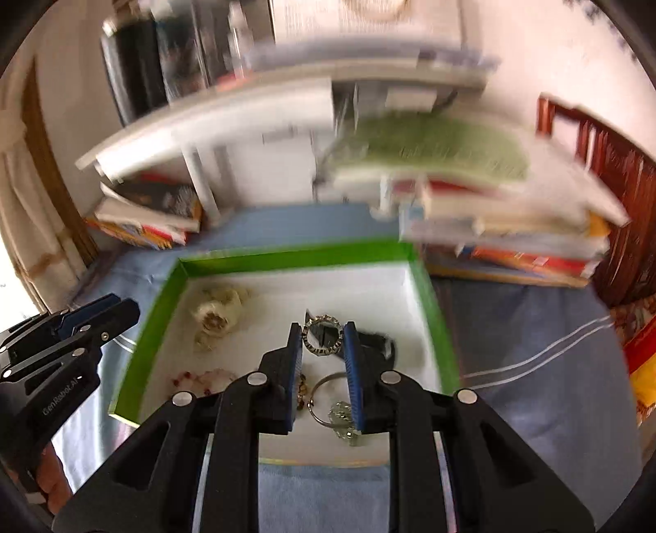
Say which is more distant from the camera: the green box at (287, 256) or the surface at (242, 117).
The green box at (287, 256), I'd say.
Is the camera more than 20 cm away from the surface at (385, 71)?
no
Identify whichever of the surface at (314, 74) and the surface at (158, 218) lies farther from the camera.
Farther: the surface at (158, 218)
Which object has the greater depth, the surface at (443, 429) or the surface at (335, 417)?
That would be the surface at (335, 417).
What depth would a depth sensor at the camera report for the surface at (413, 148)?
Depth: 20.0 cm.
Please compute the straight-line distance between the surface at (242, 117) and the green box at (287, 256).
Straight line: 15.5 cm.
